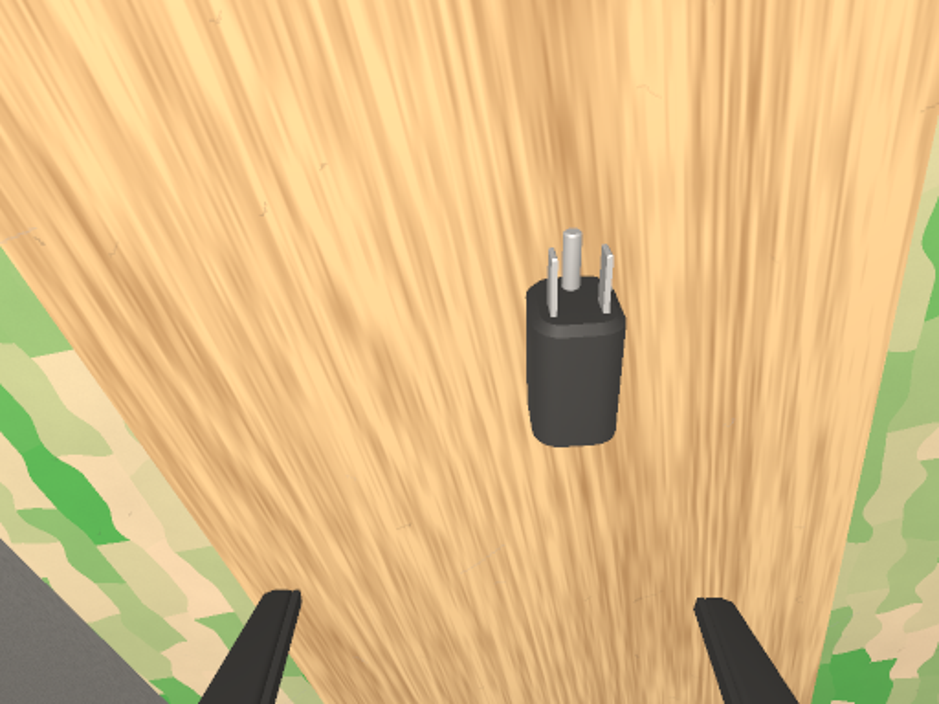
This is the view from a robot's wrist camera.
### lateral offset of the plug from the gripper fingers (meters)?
0.019 m right

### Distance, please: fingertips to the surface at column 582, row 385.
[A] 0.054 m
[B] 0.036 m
A

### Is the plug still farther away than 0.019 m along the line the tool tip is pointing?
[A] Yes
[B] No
A

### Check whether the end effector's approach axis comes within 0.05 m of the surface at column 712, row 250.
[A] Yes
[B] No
B

